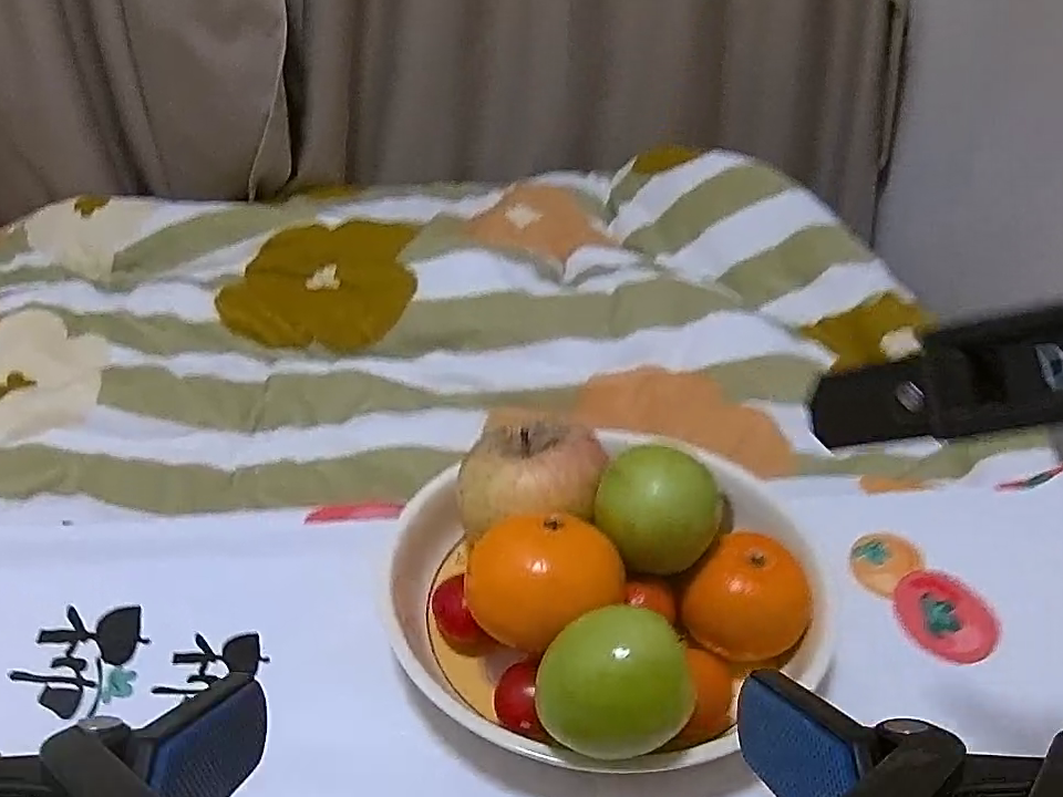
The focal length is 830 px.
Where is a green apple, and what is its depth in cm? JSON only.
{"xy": [613, 679], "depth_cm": 25.9}
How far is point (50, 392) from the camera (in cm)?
82.5
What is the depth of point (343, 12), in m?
1.088
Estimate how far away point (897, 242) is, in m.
1.312
